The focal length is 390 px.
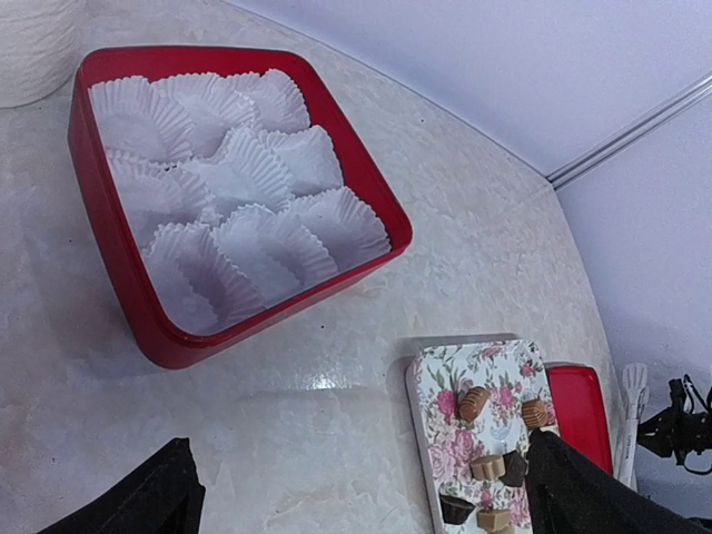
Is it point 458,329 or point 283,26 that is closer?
point 458,329

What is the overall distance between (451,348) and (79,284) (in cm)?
27.0

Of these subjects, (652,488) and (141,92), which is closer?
(141,92)

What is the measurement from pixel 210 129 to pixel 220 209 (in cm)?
6.1

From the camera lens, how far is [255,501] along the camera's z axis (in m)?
0.185

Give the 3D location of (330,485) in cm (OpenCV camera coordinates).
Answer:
(-1.6, 13.4, 21.7)

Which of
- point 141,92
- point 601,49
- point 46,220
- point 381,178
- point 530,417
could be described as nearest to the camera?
point 46,220

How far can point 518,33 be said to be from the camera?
0.474 meters

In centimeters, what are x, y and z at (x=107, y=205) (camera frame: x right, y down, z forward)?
(-11.6, -2.9, 15.6)

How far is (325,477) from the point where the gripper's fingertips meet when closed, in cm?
14.6

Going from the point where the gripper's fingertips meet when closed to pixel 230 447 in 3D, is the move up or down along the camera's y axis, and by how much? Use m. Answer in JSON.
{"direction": "down", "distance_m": 0.047}

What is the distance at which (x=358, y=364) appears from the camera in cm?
27.0

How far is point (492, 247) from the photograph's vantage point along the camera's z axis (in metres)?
0.464

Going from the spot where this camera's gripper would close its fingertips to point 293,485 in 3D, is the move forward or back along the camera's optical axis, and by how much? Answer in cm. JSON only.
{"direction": "forward", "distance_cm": 10.8}

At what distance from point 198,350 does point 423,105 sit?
47.7 cm

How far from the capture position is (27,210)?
16.6cm

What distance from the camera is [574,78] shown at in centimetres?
55.7

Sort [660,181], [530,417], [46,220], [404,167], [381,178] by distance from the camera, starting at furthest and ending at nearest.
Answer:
[660,181], [404,167], [530,417], [381,178], [46,220]

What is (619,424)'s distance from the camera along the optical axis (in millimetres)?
538

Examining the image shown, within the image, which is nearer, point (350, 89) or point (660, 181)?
point (350, 89)

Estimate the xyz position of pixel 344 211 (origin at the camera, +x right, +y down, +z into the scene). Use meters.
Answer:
(-0.010, -0.043, 0.299)

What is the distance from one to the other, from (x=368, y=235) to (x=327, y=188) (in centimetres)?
4.8

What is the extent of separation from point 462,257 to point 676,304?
546mm

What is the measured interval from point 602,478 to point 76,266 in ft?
0.783

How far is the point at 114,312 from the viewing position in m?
0.183

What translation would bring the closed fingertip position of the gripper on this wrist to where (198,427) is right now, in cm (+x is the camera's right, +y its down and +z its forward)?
(-8.6, 3.5, 9.2)

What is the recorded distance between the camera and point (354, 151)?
0.930ft
